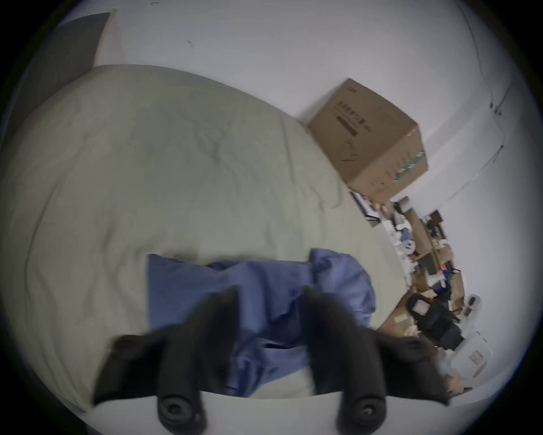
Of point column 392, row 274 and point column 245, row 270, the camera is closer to point column 245, row 270.
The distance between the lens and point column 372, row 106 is 62.5 cm.
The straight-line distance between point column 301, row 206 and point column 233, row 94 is 68.2 cm.
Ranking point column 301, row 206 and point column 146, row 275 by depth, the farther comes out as point column 301, row 206.
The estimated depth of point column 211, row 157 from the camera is 31.4 cm.
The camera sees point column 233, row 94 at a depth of 63.0 cm.
